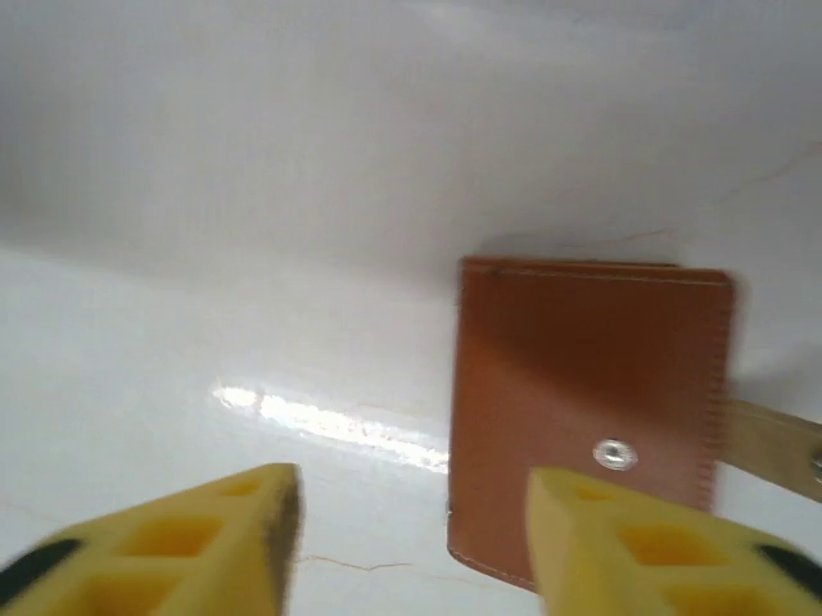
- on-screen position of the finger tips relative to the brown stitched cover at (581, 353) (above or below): below
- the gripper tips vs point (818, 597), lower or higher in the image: higher
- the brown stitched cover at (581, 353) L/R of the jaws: right
